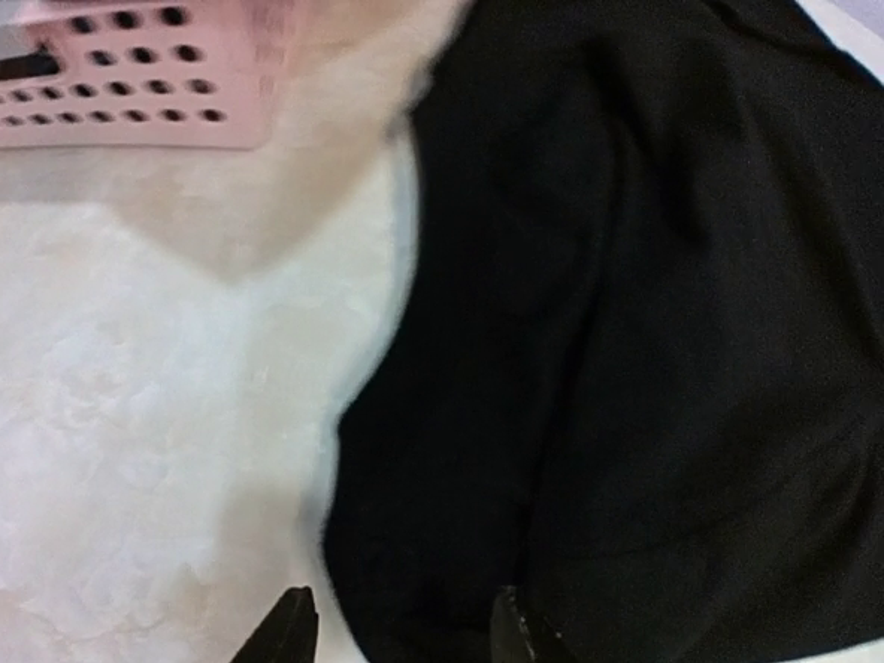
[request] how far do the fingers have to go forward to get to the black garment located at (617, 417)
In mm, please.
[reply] 65mm
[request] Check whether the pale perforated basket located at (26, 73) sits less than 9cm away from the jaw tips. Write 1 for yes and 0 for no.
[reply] 0
